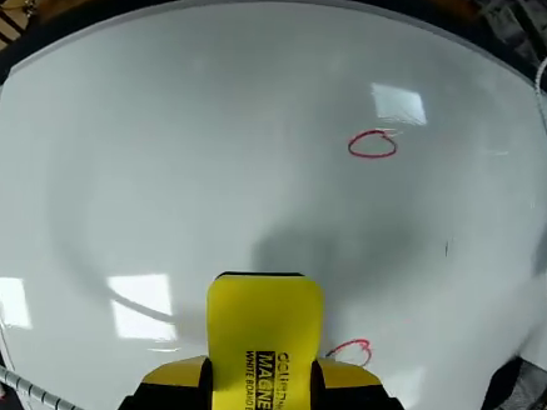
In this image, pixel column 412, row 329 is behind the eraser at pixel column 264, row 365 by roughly 9.1 cm.
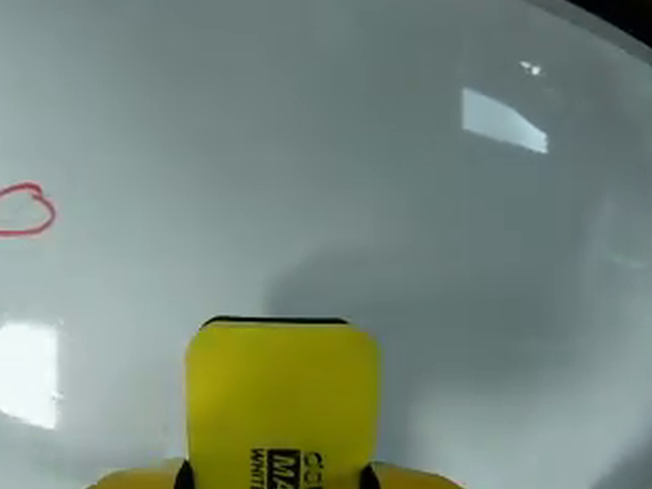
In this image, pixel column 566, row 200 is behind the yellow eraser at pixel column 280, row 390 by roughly 9.9 cm.
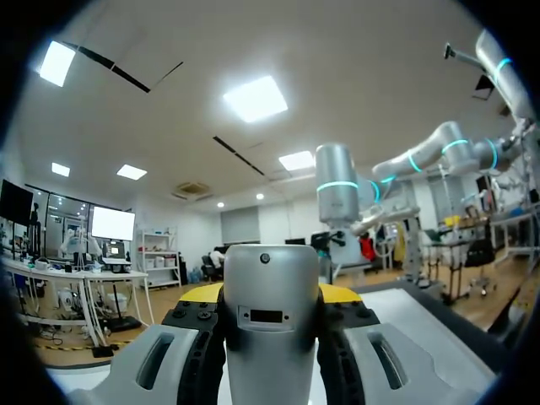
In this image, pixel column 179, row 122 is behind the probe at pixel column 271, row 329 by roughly 191.2 cm.
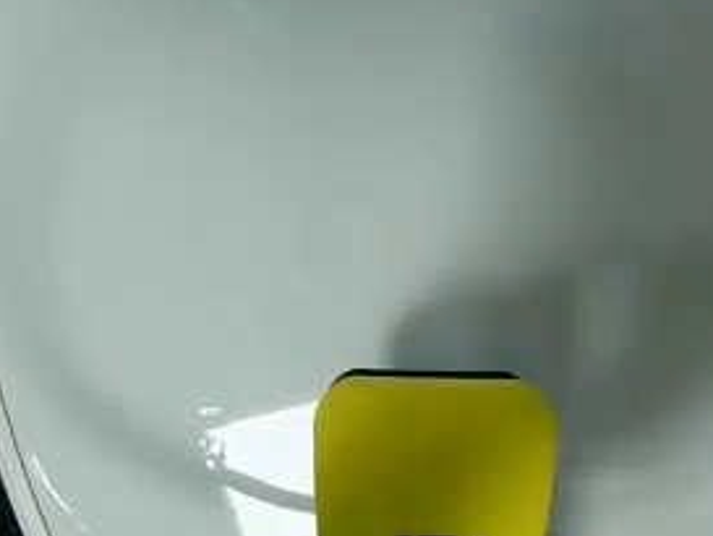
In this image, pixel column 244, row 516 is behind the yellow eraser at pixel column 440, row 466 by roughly 7.3 cm.
